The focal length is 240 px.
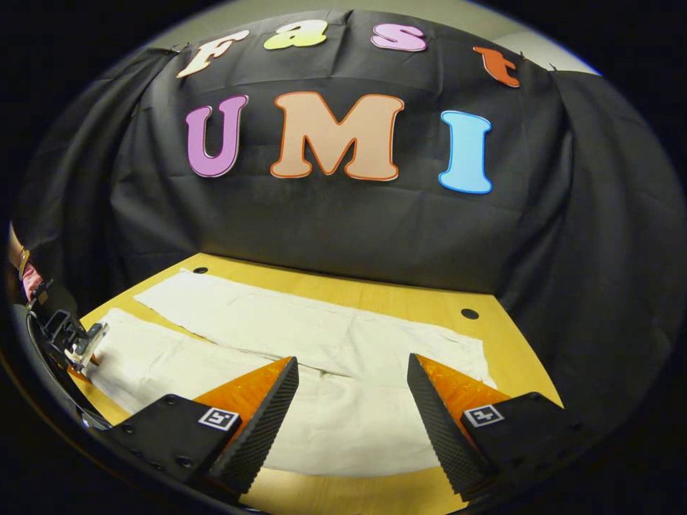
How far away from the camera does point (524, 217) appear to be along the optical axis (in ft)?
1.653

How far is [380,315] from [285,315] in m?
0.209

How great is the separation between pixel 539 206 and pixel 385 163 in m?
0.490

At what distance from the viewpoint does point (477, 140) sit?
1.438 ft

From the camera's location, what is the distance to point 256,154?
516 mm

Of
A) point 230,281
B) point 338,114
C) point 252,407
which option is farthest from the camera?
point 230,281

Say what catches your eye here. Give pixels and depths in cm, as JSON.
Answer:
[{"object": "yellow wooden tabletop", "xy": [523, 373], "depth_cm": 30.2}]

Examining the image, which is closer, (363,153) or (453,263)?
(363,153)

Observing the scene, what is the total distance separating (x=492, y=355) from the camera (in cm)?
37.0

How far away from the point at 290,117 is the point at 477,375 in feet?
2.482

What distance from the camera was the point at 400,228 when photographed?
0.582 m

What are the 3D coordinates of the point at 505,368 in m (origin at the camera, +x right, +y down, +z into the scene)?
(0.328, 0.254, 0.327)

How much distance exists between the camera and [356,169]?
0.517 m

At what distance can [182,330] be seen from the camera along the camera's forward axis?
353 mm

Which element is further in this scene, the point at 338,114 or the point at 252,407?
the point at 338,114

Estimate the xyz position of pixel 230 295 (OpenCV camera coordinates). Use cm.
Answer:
(-27.6, 10.2, 50.5)

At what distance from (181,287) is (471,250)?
31.78 inches

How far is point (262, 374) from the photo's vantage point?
0.370 feet
